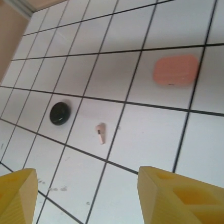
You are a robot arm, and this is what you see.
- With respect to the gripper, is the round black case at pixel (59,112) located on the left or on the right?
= left
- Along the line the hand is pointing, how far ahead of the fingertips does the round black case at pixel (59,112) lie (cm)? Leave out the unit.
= 28.7
